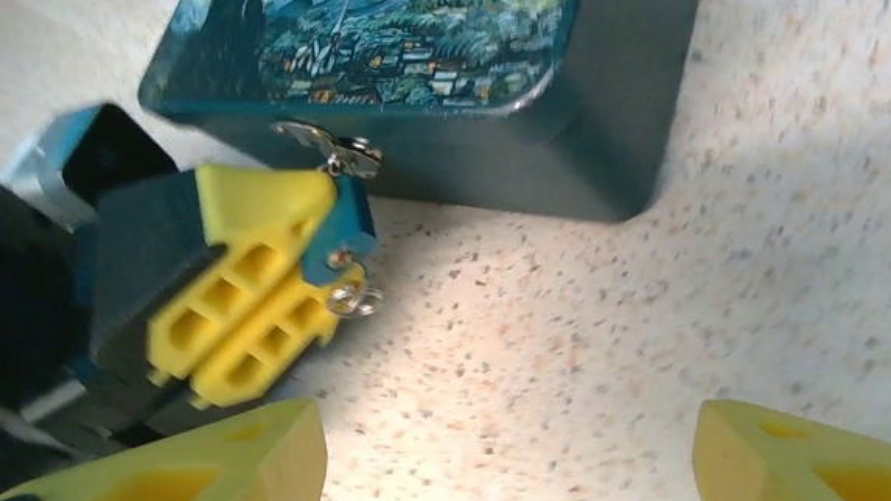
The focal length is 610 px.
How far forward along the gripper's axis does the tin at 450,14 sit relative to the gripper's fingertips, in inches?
3.4 inches
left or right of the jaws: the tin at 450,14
Left
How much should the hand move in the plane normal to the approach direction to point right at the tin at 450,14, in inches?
Left 0.6 inches; up 1.9 inches
